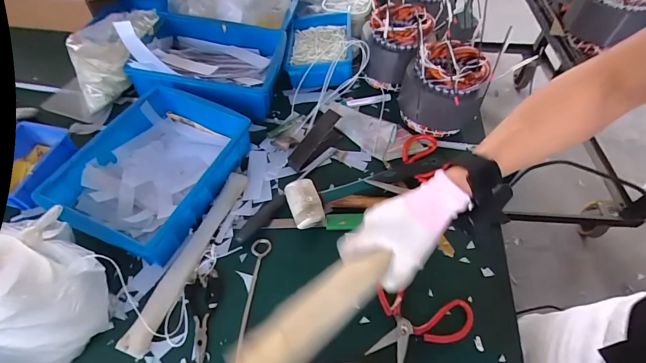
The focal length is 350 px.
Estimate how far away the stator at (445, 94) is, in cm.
66.7
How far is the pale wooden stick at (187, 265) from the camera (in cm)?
52.6
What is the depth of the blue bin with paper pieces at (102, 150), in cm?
57.0
